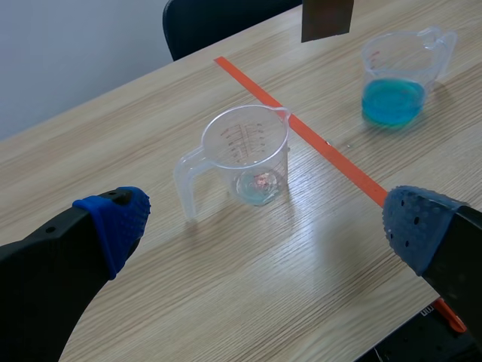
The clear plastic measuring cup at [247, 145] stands 8.9 centimeters high.
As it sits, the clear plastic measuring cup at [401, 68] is 8.3 centimeters tall.
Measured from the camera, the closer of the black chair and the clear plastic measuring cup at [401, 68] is the clear plastic measuring cup.
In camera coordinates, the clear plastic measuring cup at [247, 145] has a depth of 36.9 centimeters.
